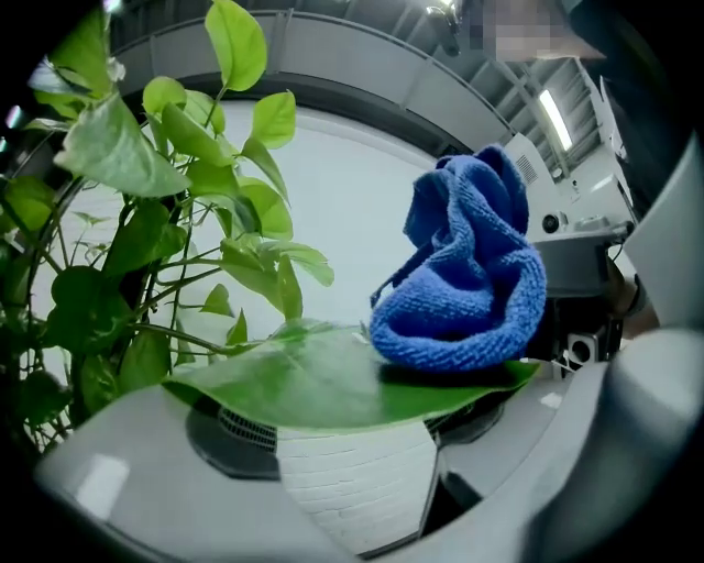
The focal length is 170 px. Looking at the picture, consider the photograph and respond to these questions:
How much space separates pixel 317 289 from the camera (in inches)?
22.54

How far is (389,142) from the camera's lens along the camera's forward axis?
1178mm

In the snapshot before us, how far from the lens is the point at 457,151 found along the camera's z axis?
1707 millimetres

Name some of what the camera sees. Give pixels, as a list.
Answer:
- broad green leaf [320, 378]

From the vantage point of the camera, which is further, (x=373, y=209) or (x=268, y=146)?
(x=373, y=209)

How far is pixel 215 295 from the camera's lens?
0.308 meters

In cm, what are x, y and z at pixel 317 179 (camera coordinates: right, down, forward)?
(-17.8, -53.2, 80.5)

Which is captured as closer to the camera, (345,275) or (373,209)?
(345,275)

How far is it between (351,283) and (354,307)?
0.094 metres

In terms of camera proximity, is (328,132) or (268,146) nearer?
(268,146)

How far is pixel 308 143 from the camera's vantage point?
0.937 meters

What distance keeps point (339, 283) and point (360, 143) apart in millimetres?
1288

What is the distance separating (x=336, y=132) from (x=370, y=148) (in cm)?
31.1

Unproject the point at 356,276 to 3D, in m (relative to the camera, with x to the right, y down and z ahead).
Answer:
(0.025, -0.009, 0.648)

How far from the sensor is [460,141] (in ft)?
4.539

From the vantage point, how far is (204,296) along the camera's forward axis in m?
0.416

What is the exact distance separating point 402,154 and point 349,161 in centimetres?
64.2

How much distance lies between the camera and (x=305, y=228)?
0.658m
